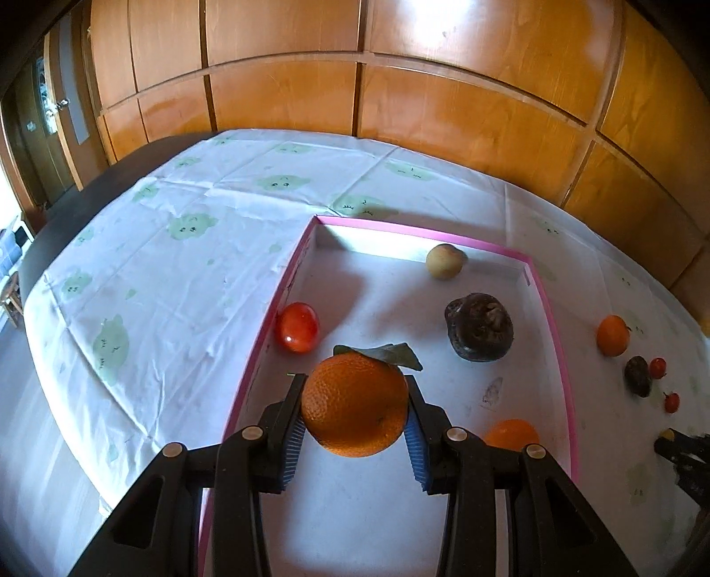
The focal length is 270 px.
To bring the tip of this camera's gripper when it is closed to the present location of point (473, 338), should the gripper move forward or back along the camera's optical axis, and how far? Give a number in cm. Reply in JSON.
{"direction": "forward", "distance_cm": 2.3}

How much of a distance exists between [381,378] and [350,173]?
291 mm

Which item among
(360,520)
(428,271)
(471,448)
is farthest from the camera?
(428,271)

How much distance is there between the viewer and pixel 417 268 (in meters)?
0.212

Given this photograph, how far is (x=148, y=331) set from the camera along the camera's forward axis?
0.168 metres

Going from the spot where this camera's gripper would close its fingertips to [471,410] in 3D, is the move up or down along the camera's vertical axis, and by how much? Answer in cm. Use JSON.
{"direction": "down", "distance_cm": 2.7}

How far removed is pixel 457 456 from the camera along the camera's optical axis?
0.064 meters

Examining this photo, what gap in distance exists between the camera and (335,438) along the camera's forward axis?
82mm

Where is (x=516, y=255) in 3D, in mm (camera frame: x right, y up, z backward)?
(137, 45, -195)

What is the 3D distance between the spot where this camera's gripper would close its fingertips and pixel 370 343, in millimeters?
44

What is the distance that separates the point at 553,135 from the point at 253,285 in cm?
46.6

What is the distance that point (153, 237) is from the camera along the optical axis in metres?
0.235

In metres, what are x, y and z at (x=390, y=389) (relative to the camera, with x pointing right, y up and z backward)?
(0.012, -0.027, -0.088)

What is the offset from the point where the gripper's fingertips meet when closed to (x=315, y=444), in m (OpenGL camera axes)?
(-0.020, -0.037, -0.001)

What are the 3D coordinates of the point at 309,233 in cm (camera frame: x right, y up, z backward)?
(-3.2, 5.6, -19.6)

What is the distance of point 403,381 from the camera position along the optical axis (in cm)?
9.5

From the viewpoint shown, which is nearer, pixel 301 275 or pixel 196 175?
pixel 301 275

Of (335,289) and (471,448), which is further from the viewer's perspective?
(335,289)

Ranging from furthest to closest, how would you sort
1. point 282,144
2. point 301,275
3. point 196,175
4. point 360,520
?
point 282,144
point 196,175
point 301,275
point 360,520

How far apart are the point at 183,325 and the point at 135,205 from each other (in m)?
0.275

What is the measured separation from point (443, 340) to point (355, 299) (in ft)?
0.218

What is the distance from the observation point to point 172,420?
0.429 feet

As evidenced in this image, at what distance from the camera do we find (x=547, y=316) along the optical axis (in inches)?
6.29

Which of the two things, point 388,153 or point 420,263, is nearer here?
point 420,263

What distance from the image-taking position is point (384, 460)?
0.420ft

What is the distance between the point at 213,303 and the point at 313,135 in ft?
1.208

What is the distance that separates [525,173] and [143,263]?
1.776ft
